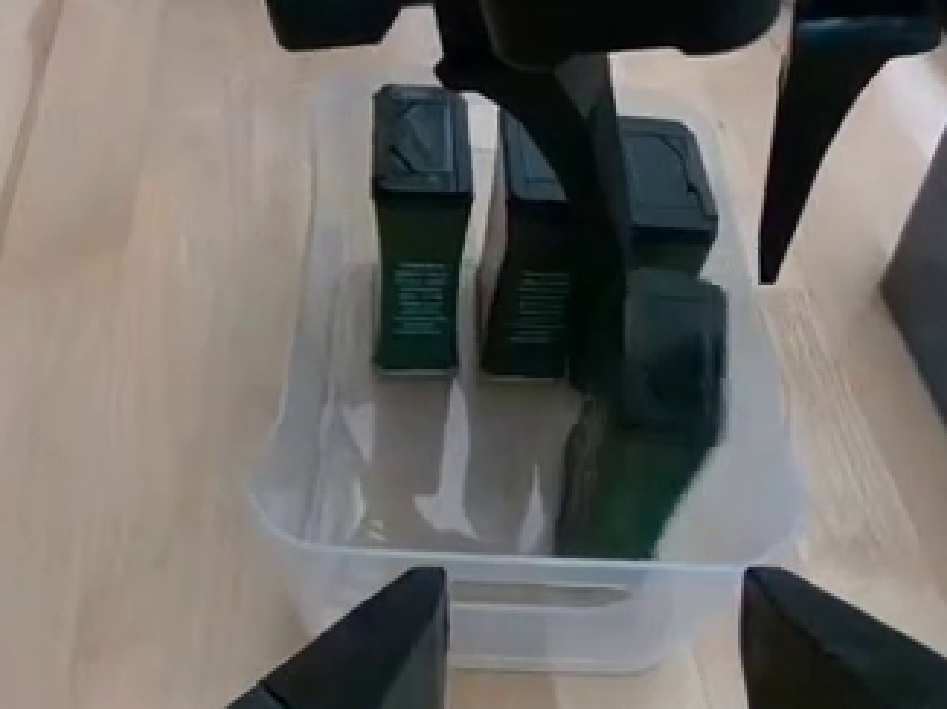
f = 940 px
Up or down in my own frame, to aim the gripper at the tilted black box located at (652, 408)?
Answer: down
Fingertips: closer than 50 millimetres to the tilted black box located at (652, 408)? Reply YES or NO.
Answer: NO
